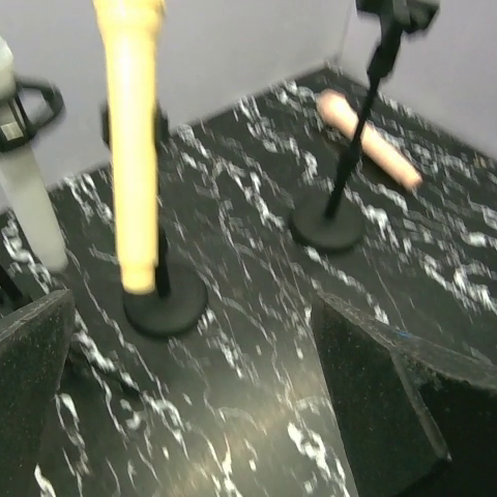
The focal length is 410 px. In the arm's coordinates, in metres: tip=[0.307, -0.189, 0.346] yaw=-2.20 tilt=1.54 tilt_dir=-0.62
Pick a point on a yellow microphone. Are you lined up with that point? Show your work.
Yellow microphone: at (133, 154)
Spot straight below the gripper: (198, 470)
Offset right in the picture ≈ -0.045 m
Offset up in the picture ≈ 0.153 m
Picture right, in the arm's axes = (cos(yaw), sin(yaw)) = (cos(-2.20), sin(-2.20)) = (-0.589, -0.808)
Picture up, in the arm's axes = (-sin(yaw), cos(yaw)) = (0.808, -0.589)
Move = offset right * picture right + offset up * picture up = -0.045 * (-0.589, -0.808) + 0.153 * (0.808, -0.589) = (0.150, -0.054) m
New position = tip + move = (0.307, -0.189) + (0.150, -0.054) = (0.457, -0.243) m
Length of the move = sqrt(0.150^2 + (-0.054)^2) = 0.159 m
Lined up (within 0.02 m)? 0.159 >= 0.02, so no
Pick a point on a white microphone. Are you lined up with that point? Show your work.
White microphone: at (29, 197)
Spot straight below the gripper: (198, 470)
Offset right in the picture ≈ -0.143 m
Offset up in the picture ≈ 0.171 m
Picture right, in the arm's axes = (cos(yaw), sin(yaw)) = (cos(-2.20), sin(-2.20)) = (-0.589, -0.808)
Picture up, in the arm's axes = (-sin(yaw), cos(yaw)) = (0.808, -0.589)
Move = offset right * picture right + offset up * picture up = -0.143 * (-0.589, -0.808) + 0.171 * (0.808, -0.589) = (0.222, 0.015) m
New position = tip + move = (0.307, -0.189) + (0.222, 0.015) = (0.529, -0.174) m
Length of the move = sqrt(0.222^2 + 0.015^2) = 0.223 m
Lined up (within 0.02 m)? 0.223 >= 0.02, so no
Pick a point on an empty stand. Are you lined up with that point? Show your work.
Empty stand: at (345, 176)
Spot straight below the gripper: (198, 470)
Offset right in the picture ≈ 0.185 m
Offset up in the picture ≈ 0.315 m
Picture right, in the arm's axes = (cos(yaw), sin(yaw)) = (cos(-2.20), sin(-2.20)) = (-0.589, -0.808)
Picture up, in the arm's axes = (-sin(yaw), cos(yaw)) = (0.808, -0.589)
Move = offset right * picture right + offset up * picture up = 0.185 * (-0.589, -0.808) + 0.315 * (0.808, -0.589) = (0.146, -0.335) m
New position = tip + move = (0.307, -0.189) + (0.146, -0.335) = (0.453, -0.524) m
Length of the move = sqrt(0.146^2 + (-0.335)^2) = 0.365 m
Lined up (within 0.02 m)? 0.365 >= 0.02, so no
